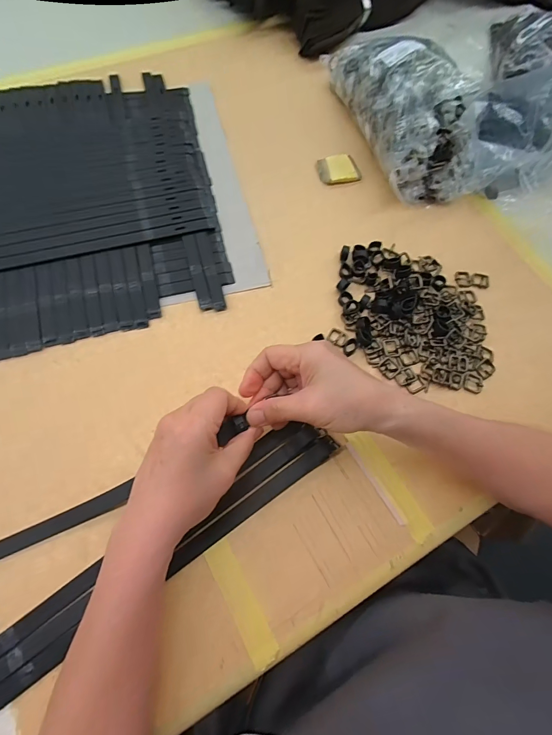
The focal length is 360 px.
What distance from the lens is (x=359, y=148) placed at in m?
0.532

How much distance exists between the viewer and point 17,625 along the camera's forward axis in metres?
0.296

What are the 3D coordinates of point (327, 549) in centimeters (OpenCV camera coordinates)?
(4.8, 17.0, 33.5)

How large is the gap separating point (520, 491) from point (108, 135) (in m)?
0.659

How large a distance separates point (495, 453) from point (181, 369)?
0.327 m

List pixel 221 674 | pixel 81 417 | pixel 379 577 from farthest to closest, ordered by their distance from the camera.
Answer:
pixel 81 417 → pixel 379 577 → pixel 221 674

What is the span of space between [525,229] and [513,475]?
0.339 metres

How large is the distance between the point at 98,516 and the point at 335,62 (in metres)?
0.710

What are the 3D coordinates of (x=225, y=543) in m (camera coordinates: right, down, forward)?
(-0.046, 0.162, 0.330)

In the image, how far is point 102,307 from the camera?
1.330 feet

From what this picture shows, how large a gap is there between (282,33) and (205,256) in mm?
483

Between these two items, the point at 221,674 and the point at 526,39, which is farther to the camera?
the point at 526,39

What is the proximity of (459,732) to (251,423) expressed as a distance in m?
0.232

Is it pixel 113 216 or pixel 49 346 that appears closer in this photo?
pixel 49 346

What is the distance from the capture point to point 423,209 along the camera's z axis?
0.513m

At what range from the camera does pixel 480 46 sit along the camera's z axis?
65.7cm

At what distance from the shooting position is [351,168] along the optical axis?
0.512 meters

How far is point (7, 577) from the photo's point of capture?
306 millimetres

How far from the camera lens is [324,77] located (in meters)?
0.573

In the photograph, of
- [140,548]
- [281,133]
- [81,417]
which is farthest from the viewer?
[281,133]

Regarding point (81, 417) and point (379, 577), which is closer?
point (379, 577)

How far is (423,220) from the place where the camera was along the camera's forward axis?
19.78 inches

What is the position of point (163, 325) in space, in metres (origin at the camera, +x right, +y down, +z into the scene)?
(-0.128, -0.048, 0.409)
